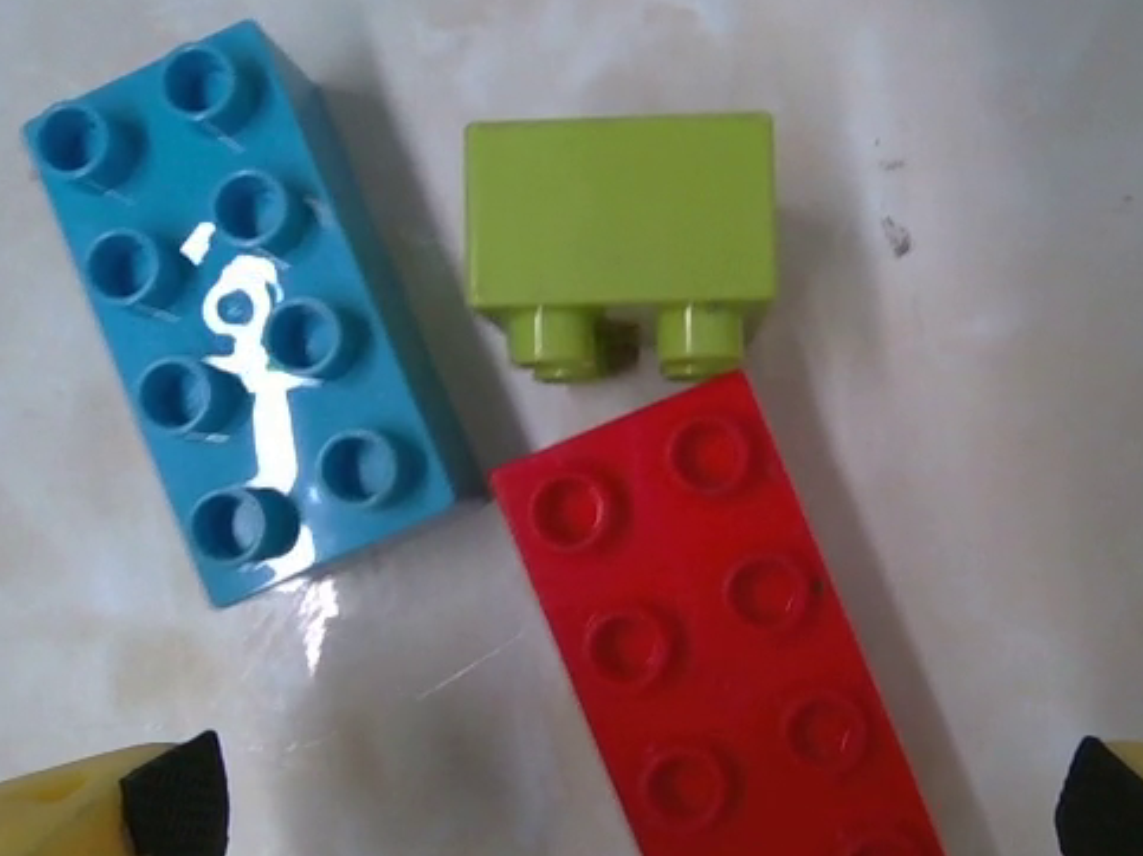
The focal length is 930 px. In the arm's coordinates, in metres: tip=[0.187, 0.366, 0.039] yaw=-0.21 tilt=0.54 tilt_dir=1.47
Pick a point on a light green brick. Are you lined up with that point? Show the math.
Light green brick: at (623, 218)
Going straight down, the gripper lands at: (645, 769)
Offset right in the picture ≈ -0.001 m
Offset up in the picture ≈ 0.058 m
Picture right, in the arm's axes = (cos(yaw), sin(yaw)) = (cos(-0.21), sin(-0.21)) = (0.978, -0.208)
Picture up, in the arm's axes = (-sin(yaw), cos(yaw)) = (0.208, 0.978)
Move = offset right × picture right + offset up × picture up = -0.001 × (0.978, -0.208) + 0.058 × (0.208, 0.978) = (0.011, 0.057) m
Goal = tip + move = (0.187, 0.366) + (0.011, 0.057) = (0.198, 0.423) m
Length of the move = √(0.011² + 0.057²) = 0.058 m
Lined up (within 0.02 m)? 0.058 ≥ 0.02, so no
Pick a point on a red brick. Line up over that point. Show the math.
Red brick: at (725, 679)
Going straight down, the gripper lands at: (645, 769)
Offset right in the picture ≈ 0.009 m
Offset up in the picture ≈ 0.010 m
Picture right, in the arm's axes = (cos(yaw), sin(yaw)) = (cos(-0.21), sin(-0.21)) = (0.978, -0.208)
Picture up, in the arm's axes = (-sin(yaw), cos(yaw)) = (0.208, 0.978)
Move = offset right × picture right + offset up × picture up = 0.009 × (0.978, -0.208) + 0.010 × (0.208, 0.978) = (0.011, 0.008) m
Goal = tip + move = (0.187, 0.366) + (0.011, 0.008) = (0.198, 0.374) m
Length of the move = √(0.011² + 0.008²) = 0.014 m
Lined up before the move (within 0.02 m)? 0.014 < 0.02, so yes
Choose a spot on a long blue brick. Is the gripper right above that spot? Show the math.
Long blue brick: at (244, 313)
Going straight down, the gripper lands at: (645, 769)
Offset right in the picture ≈ -0.046 m
Offset up in the picture ≈ 0.052 m
Picture right, in the arm's axes = (cos(yaw), sin(yaw)) = (cos(-0.21), sin(-0.21)) = (0.978, -0.208)
Picture up, in the arm's axes = (-sin(yaw), cos(yaw)) = (0.208, 0.978)
Move = offset right × picture right + offset up × picture up = -0.046 × (0.978, -0.208) + 0.052 × (0.208, 0.978) = (-0.034, 0.060) m
Goal = tip + move = (0.187, 0.366) + (-0.034, 0.060) = (0.153, 0.426) m
Length of the move = √((-0.034)² + 0.060²) = 0.069 m
Lined up (within 0.02 m)? 0.069 ≥ 0.02, so no
